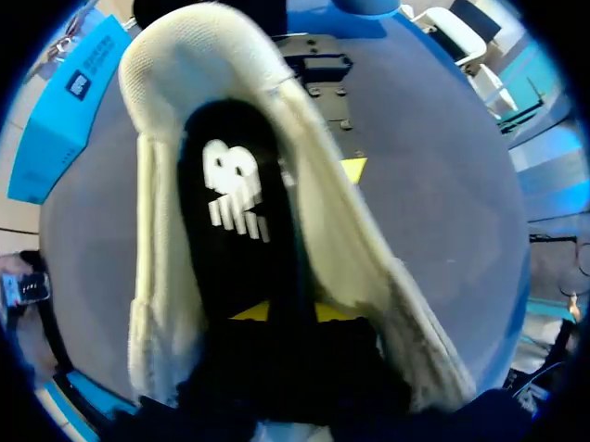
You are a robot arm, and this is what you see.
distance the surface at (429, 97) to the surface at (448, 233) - 6.2 inches
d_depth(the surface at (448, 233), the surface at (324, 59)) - 2.5 inches
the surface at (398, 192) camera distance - 5.5 inches
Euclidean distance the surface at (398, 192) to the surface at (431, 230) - 1.8 inches
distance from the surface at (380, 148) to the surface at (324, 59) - 3.7 inches
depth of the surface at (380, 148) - 5.7 inches
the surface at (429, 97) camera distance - 6.1 inches
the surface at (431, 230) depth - 5.4 inches
